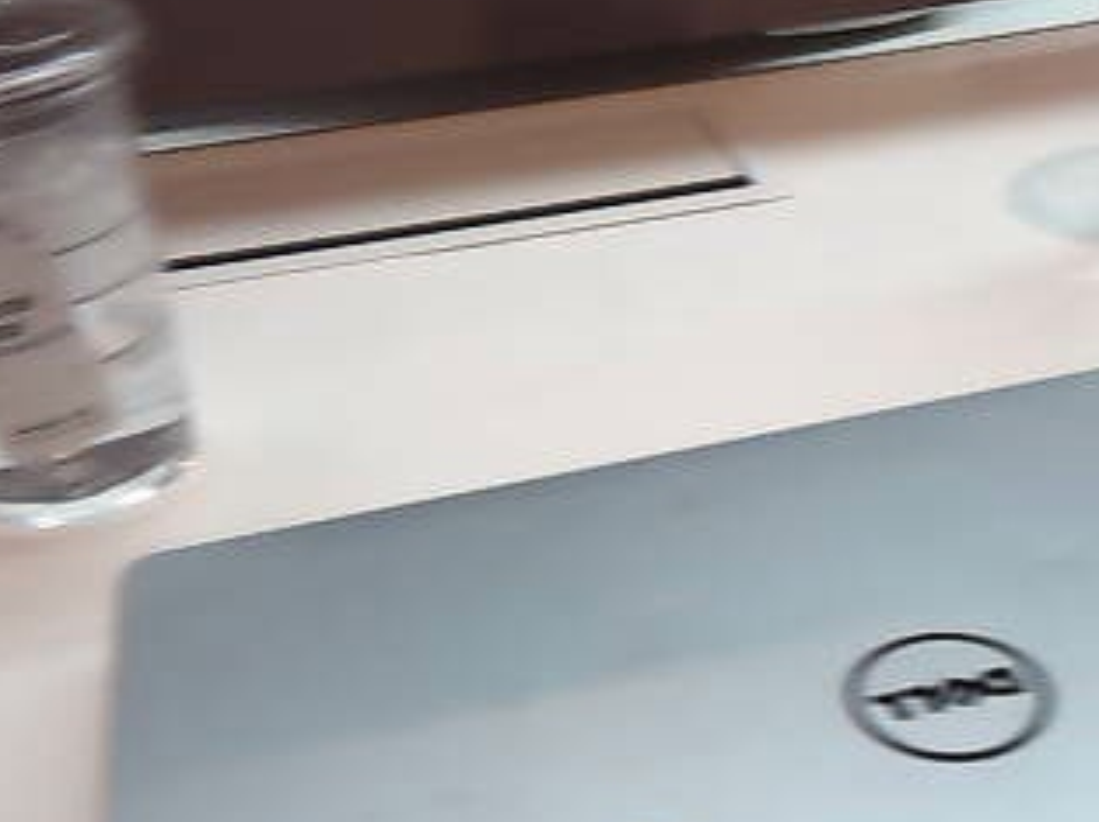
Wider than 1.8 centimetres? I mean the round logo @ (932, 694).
yes
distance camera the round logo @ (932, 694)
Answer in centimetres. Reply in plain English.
In this image, the depth of the round logo @ (932, 694) is roughly 31.8 centimetres.
